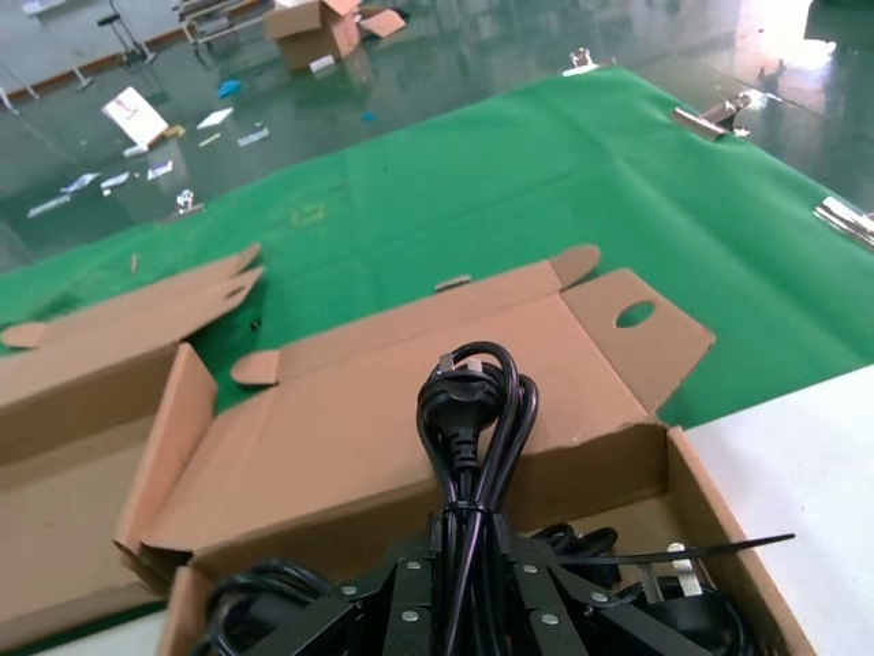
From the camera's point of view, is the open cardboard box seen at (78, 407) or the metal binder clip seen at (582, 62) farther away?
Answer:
The metal binder clip
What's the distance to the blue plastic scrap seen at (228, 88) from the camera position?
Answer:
440.6 cm
